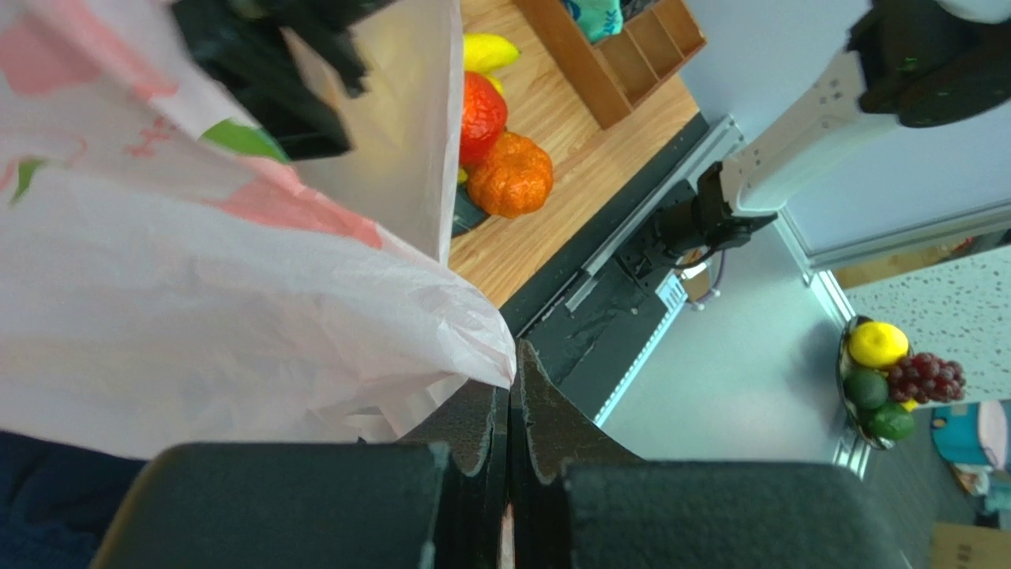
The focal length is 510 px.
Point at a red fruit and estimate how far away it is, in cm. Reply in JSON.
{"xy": [486, 113], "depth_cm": 39.4}
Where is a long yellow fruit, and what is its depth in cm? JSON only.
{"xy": [490, 50], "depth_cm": 45.3}
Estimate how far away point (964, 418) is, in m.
2.896
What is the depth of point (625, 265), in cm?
61.1
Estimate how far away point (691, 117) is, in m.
0.774
